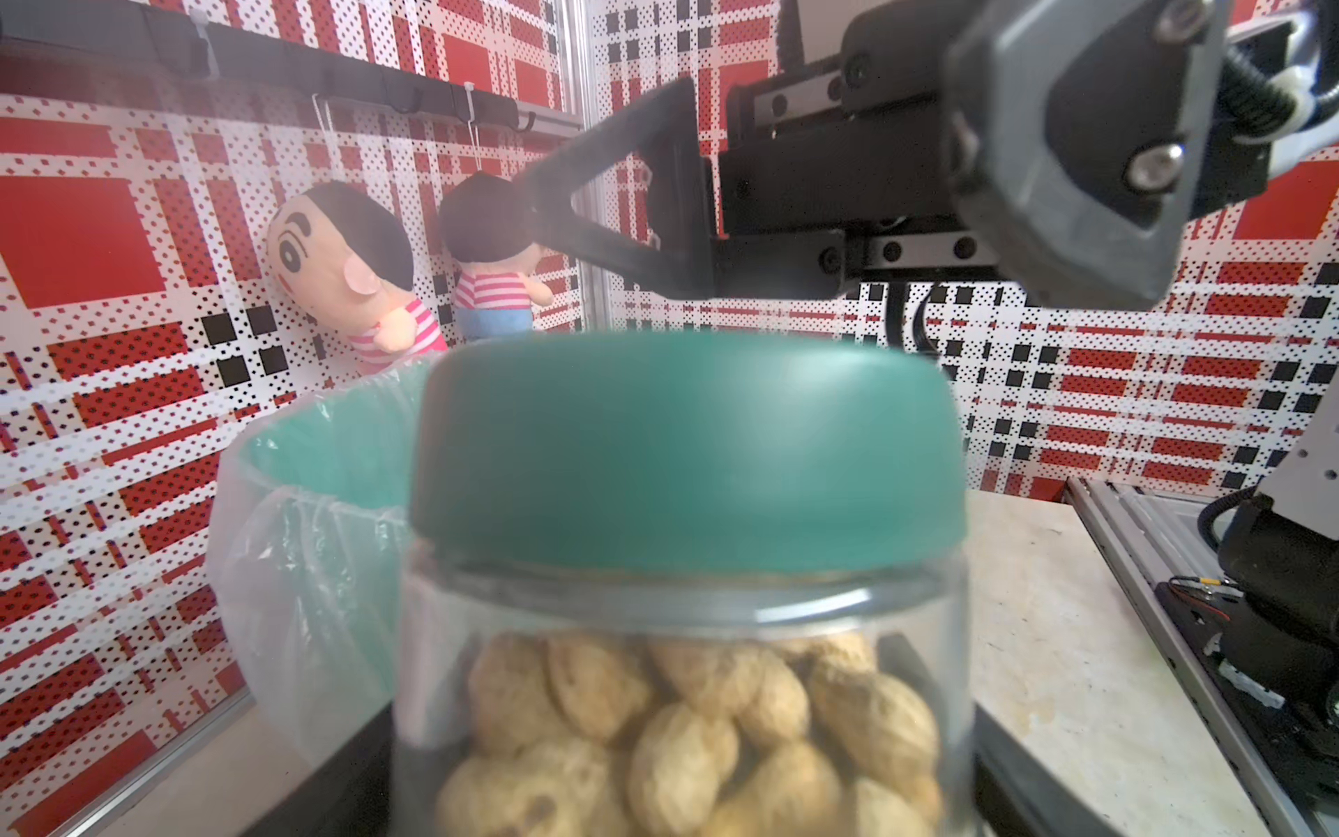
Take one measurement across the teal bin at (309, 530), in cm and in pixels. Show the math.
Real size ≈ 15.4 cm
Edges: (286, 735), (329, 390)
Size in the image = sqrt((329 - 286)^2 + (735 - 390)^2) = 348 px
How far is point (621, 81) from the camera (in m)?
0.707
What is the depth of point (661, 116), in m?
0.141
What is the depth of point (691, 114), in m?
0.146
